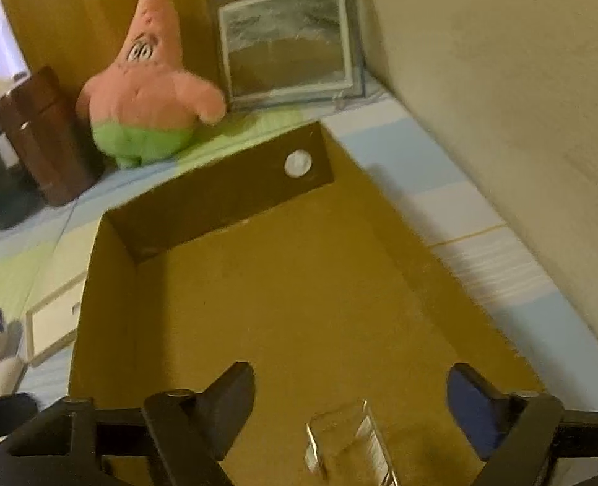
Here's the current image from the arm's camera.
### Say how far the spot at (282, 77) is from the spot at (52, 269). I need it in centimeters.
37.6 centimeters

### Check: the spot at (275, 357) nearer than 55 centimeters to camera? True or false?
True

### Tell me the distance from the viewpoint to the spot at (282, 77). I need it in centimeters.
58.8 centimeters

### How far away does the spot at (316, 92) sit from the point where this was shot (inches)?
22.6 inches

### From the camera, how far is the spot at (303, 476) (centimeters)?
22.1 centimeters

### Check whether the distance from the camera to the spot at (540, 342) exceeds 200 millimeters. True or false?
True

